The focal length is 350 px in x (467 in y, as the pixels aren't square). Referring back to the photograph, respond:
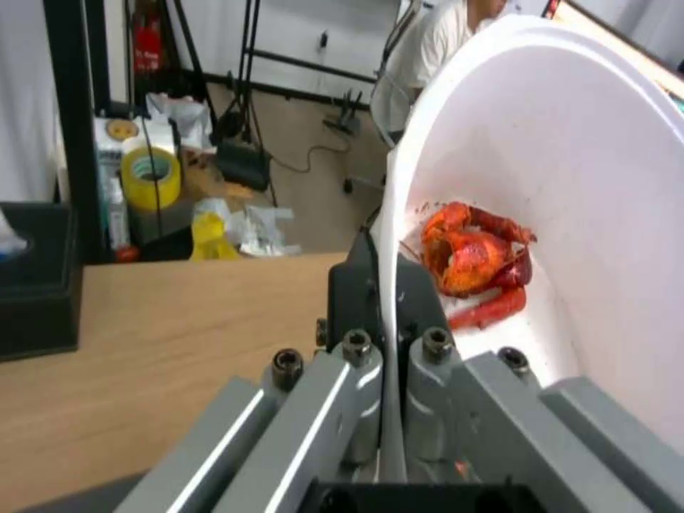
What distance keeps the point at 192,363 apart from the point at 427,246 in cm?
42.6

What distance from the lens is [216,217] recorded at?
138.2 cm

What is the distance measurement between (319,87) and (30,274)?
274.9 cm

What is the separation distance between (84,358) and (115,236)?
39.6 centimetres

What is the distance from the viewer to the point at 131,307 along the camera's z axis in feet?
1.722

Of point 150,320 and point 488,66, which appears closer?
point 488,66

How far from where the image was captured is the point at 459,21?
1.819 m

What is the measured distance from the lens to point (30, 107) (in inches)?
22.20

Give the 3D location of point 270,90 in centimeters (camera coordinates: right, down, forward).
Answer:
(-57.7, -101.9, 278.8)

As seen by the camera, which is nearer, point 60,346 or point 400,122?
point 60,346

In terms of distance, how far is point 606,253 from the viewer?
208 millimetres

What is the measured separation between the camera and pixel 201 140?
5.220 feet

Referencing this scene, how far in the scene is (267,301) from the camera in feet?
2.033

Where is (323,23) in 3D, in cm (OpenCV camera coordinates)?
(-13.9, -136.4, 267.2)

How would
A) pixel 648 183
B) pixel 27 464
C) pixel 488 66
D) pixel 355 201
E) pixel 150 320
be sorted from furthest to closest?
pixel 355 201
pixel 150 320
pixel 27 464
pixel 648 183
pixel 488 66

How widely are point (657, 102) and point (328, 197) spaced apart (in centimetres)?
217.9

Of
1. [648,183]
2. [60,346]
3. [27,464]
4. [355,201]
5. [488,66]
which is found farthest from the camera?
[355,201]

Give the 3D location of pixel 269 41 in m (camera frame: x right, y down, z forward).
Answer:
(-0.544, -1.226, 2.599)

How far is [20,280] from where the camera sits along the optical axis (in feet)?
1.300

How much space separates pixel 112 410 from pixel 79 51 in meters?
0.386

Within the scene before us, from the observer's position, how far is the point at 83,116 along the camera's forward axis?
1.778 ft

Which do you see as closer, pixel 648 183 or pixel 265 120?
pixel 648 183

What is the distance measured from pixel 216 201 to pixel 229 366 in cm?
124.1
